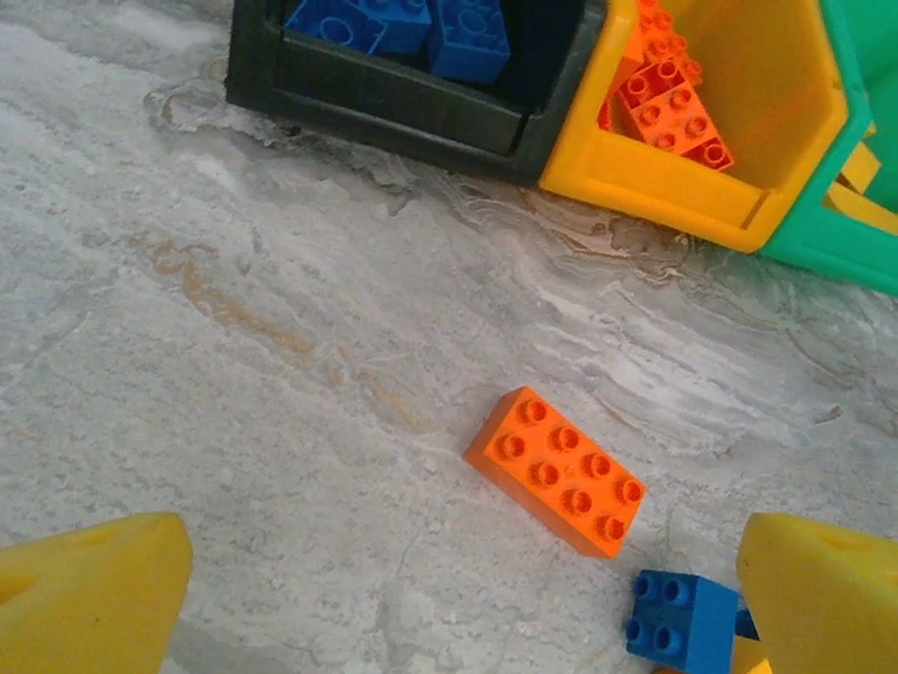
Q: how long is the orange brick at column 528, row 448
No need to be exact.
A: Approximately 64 mm.
Q: Before I do anything, I need to know how wide the orange brick at column 528, row 448 is. No need to be exact.
A: Roughly 35 mm.
Q: How far away from the viewer does the orange brick at column 528, row 448 sit? No need to be exact.
A: About 193 mm.
Q: Depth to the blue brick at column 681, row 628, please. No need to be exact.
A: Around 190 mm.
Q: I want to know how far the orange-yellow container at column 772, row 90 is from the camera. No need to be exact.
A: About 259 mm.
